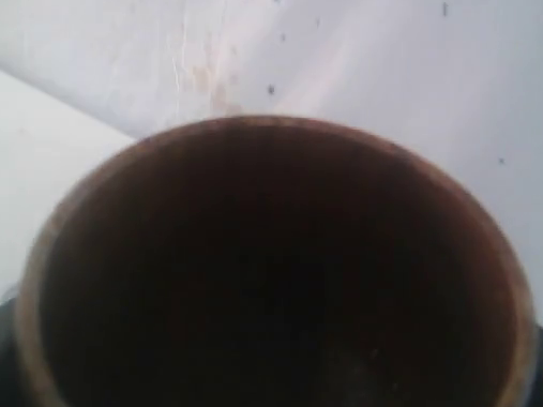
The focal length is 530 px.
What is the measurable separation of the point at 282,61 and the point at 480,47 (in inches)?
7.93

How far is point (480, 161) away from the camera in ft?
1.589

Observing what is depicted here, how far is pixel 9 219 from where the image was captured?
54.0cm

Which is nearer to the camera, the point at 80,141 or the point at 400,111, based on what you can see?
the point at 400,111

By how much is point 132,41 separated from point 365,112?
0.324 m

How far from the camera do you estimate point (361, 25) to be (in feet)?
1.630

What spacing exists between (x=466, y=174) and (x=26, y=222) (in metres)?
0.437

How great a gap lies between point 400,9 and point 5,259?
42.8cm

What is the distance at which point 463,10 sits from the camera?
441 millimetres

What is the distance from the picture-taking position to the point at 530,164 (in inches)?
18.19

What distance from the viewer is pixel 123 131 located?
73.7cm

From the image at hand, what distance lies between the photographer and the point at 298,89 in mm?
562

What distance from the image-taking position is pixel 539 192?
468mm

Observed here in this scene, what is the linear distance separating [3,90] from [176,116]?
306 millimetres

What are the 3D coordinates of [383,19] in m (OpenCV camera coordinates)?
(0.103, -0.169, 0.481)

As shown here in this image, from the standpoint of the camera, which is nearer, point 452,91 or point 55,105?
point 452,91

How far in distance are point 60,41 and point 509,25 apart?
569 mm

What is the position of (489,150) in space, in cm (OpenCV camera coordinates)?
(19.4, -4.8, 47.6)

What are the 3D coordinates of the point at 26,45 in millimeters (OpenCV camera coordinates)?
(-356, -229, 750)

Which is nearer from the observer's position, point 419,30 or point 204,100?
point 419,30

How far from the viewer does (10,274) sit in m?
0.477
